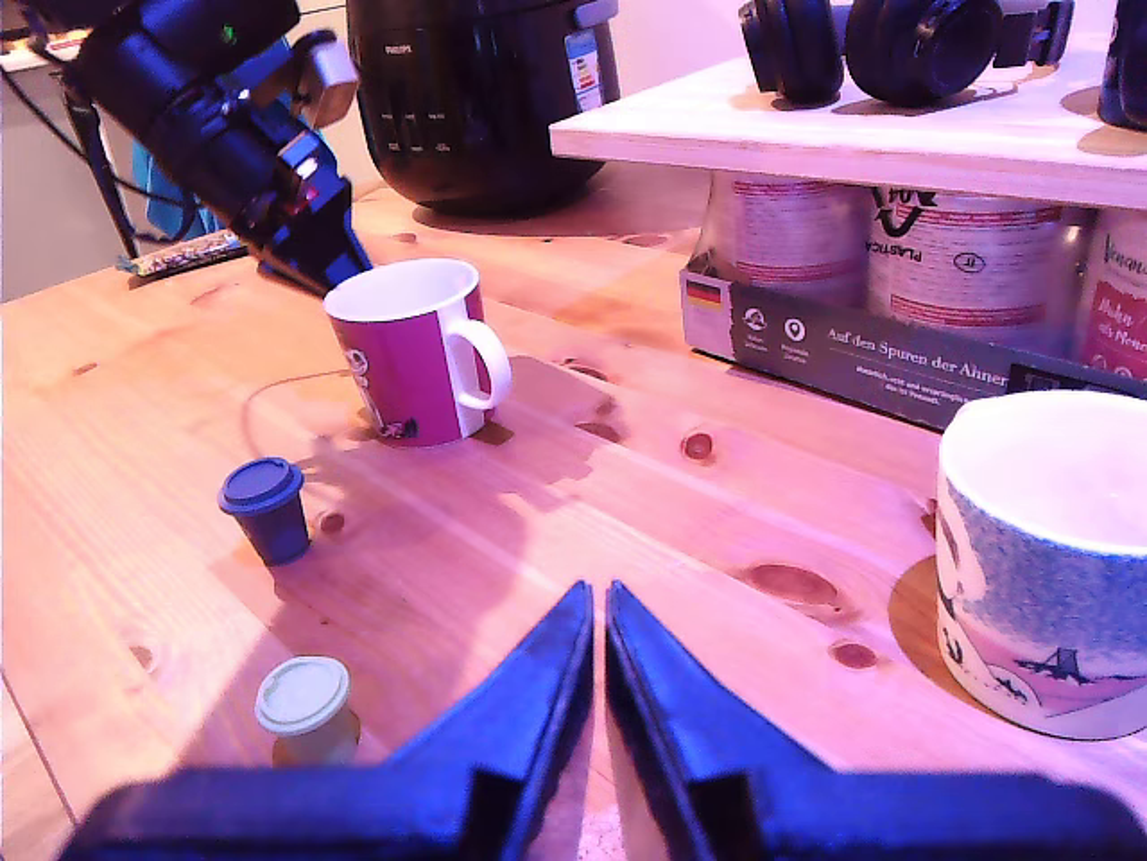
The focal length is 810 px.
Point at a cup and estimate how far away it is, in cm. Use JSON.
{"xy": [414, 348], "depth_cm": 42.7}
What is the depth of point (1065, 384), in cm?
35.6
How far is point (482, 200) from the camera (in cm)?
79.9
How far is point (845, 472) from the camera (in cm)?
39.7
